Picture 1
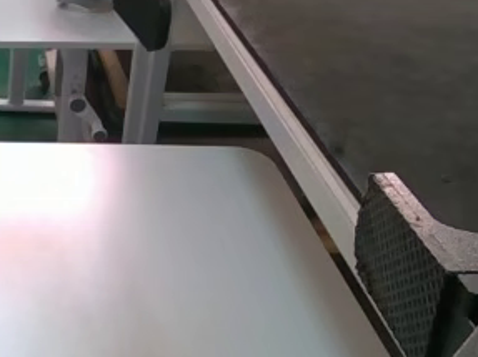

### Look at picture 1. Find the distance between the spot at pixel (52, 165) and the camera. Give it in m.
0.958 m

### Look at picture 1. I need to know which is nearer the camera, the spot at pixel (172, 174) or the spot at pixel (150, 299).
the spot at pixel (150, 299)

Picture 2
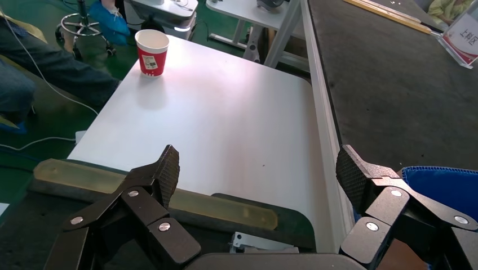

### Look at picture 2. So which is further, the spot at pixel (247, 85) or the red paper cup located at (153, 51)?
the spot at pixel (247, 85)

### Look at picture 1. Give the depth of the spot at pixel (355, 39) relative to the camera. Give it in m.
0.856 m

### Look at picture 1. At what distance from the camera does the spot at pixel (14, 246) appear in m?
0.813 m

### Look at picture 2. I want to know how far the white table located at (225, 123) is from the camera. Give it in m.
0.689 m

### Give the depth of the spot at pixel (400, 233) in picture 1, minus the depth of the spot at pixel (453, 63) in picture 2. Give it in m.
-0.664 m

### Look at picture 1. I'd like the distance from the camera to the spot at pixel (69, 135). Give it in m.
1.596 m

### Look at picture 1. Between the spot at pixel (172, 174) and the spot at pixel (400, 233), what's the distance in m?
0.859 m

